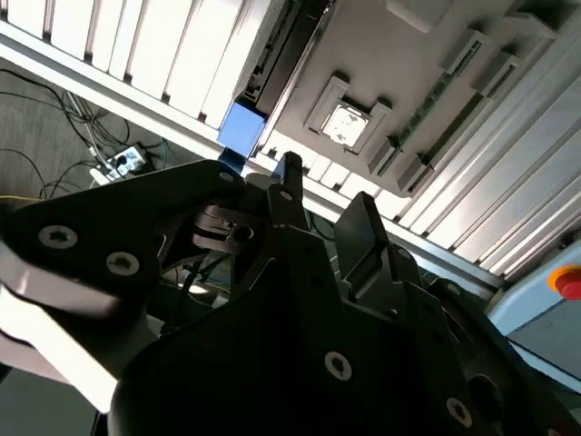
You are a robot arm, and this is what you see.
[request] whats closer to the camera the surface at (28, 35) or the surface at (176, 287)
[reply] The surface at (28, 35).
[request] whats closer to the camera the surface at (396, 326) or the surface at (151, 29)
[reply] The surface at (396, 326).
[request] whats closer to the camera the surface at (505, 154) or the surface at (54, 156)
[reply] The surface at (505, 154).
[request] I want to know how far the surface at (151, 29) is from the surface at (396, 326). In mm, please.
[reply] ~341 millimetres.
